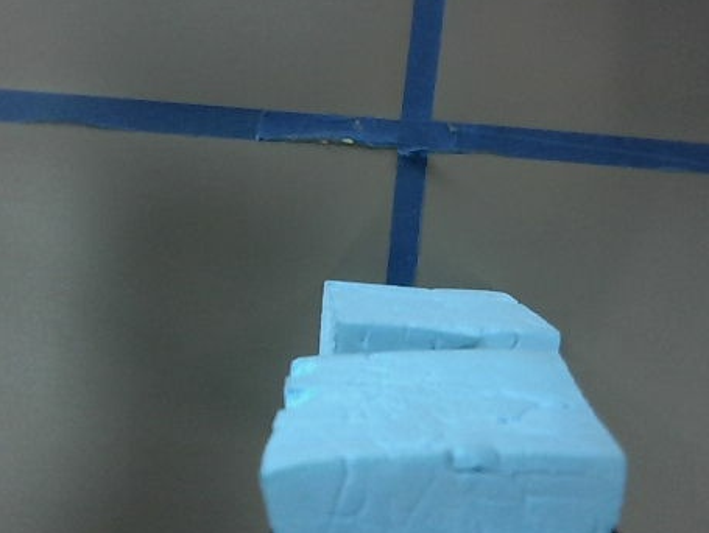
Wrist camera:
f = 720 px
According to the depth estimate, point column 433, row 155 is 234 mm from the camera.
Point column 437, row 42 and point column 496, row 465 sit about 152 mm from each other.
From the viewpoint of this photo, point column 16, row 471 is 243 mm away.
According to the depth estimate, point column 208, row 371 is 241 mm from the camera.
